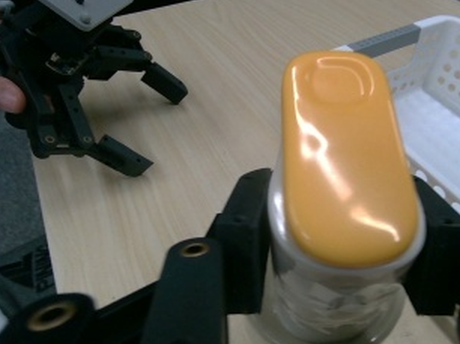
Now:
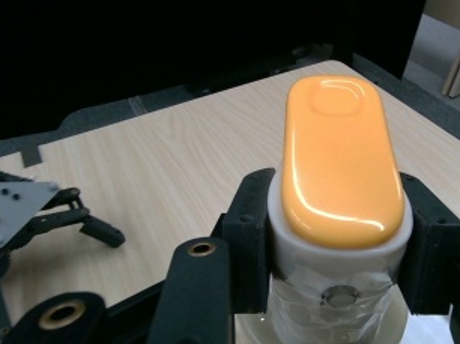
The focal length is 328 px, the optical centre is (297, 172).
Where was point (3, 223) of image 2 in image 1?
[88, 6]
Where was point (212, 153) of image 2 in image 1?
[263, 34]
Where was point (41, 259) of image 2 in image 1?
[101, 112]
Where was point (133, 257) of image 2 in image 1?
[195, 113]
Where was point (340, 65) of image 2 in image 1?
out of view
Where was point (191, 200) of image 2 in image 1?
[248, 69]
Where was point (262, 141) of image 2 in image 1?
[313, 25]
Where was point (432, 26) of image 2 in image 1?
out of view
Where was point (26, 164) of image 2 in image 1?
hidden
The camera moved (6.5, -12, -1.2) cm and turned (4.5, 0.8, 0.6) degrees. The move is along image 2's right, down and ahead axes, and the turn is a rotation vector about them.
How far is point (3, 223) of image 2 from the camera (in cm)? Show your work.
In image 1: (88, 6)
Lens distortion: small
Without the rotation = (88, 6) rotated by (-4.5, -0.8, -0.6) degrees = (87, 38)
Disparity in y = 38 - 223 = -185 px
Pixels from centre = 38 - 172 = -134 px
Depth = (focal length * move down - pixels from centre * move ahead) / disparity = (328 * (-12) - (-134) * (-1.2)) / (-185) = (-3936 - 160.8) / (-185) = -4096.8 / (-185) = 22.1 cm
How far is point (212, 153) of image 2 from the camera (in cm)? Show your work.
In image 1: (263, 34)
Lens distortion: small
Without the rotation = (263, 34) rotated by (-4.5, -0.8, -0.6) degrees = (258, 64)
Disparity in y = 64 - 153 = -89 px
Pixels from centre = 64 - 172 = -108 px
Depth = (focal length * move down - pixels from centre * move ahead) / disparity = (328 * (-12) - (-108) * (-1.2)) / (-89) = (-3936 - 129.6) / (-89) = -4065.6 / (-89) = 45.7 cm
